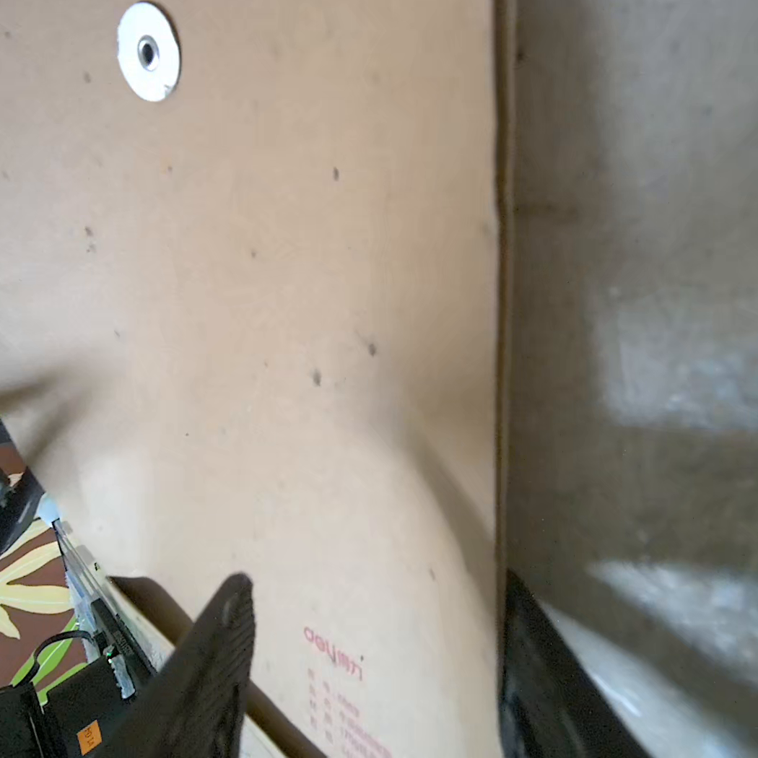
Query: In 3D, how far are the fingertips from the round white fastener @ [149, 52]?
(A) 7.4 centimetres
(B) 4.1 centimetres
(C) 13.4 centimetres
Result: C
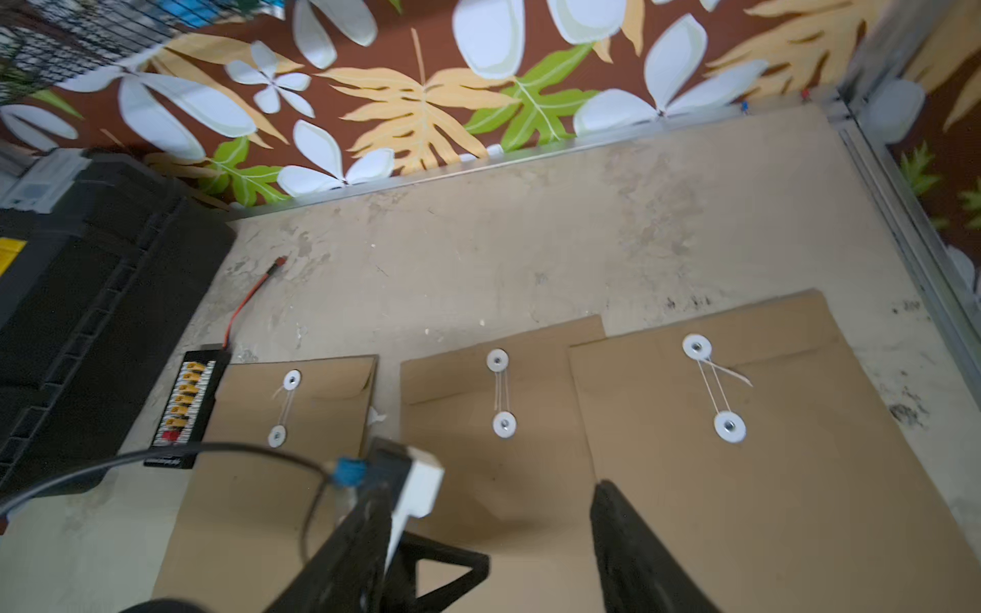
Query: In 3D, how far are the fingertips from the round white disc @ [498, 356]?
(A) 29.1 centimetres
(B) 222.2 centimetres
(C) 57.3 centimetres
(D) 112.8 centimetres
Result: A
